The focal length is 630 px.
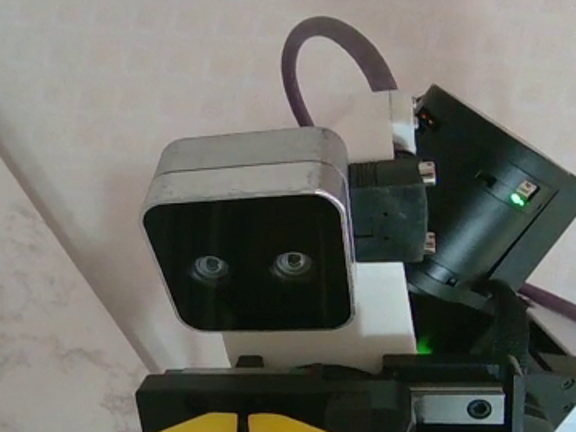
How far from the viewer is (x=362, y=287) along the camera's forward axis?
0.152 meters

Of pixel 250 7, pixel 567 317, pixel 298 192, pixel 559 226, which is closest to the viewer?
pixel 298 192

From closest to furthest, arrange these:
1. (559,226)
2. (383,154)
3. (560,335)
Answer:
(383,154) < (559,226) < (560,335)

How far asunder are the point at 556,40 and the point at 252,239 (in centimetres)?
69.5

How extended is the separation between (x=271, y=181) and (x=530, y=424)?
0.180m

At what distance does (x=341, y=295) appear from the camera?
0.448ft

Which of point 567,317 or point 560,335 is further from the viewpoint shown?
point 567,317

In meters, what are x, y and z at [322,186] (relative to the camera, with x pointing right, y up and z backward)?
(0.006, 0.005, -0.120)

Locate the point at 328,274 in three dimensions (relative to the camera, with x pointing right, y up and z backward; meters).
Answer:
(0.008, -0.012, -0.133)

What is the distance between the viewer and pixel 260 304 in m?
0.140

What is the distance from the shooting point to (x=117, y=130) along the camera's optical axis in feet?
2.455

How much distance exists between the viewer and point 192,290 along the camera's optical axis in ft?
0.453

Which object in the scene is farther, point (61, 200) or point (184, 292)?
point (61, 200)

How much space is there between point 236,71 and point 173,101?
0.082 meters

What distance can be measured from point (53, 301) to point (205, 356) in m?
0.215

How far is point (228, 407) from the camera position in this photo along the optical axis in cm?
15.5

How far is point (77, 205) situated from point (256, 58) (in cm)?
27.9

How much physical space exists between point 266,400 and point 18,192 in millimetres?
608

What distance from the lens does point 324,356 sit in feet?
0.562

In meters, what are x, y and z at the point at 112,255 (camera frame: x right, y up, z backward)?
(-0.214, -0.048, -0.749)

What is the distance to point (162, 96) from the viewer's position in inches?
29.32

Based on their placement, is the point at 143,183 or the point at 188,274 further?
the point at 143,183

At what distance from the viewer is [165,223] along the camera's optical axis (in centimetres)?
12.6
